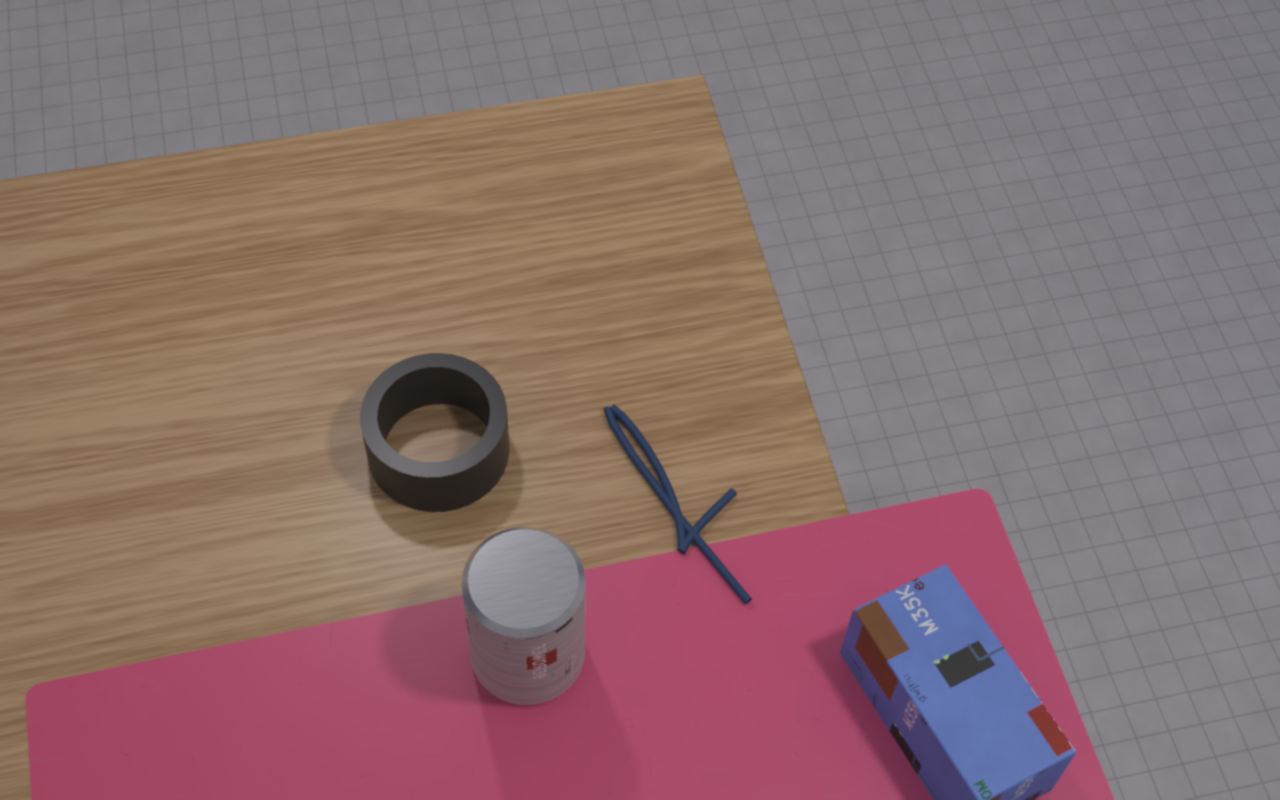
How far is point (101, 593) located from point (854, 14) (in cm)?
162.1

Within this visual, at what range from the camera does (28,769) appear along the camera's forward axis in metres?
1.074

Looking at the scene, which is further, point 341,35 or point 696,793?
point 341,35

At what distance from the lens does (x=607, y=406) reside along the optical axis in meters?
1.230

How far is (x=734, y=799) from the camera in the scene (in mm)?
1077

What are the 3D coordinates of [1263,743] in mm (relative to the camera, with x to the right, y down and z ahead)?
(679, 374, 1884)

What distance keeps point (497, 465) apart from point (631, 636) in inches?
5.89

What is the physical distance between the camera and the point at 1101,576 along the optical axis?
1987mm

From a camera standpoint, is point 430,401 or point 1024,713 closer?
point 1024,713

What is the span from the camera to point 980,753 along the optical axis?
102.7 centimetres

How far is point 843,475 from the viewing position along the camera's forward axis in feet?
6.724

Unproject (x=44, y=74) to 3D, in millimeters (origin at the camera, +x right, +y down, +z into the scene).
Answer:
(-810, -443, 2352)

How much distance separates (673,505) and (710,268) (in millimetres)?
210

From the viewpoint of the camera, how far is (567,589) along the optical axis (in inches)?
40.52

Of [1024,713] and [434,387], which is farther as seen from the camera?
[434,387]

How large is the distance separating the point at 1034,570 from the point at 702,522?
0.920 meters

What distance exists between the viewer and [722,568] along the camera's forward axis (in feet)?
3.793

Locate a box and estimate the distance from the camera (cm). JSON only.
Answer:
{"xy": [953, 694], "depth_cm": 104.7}
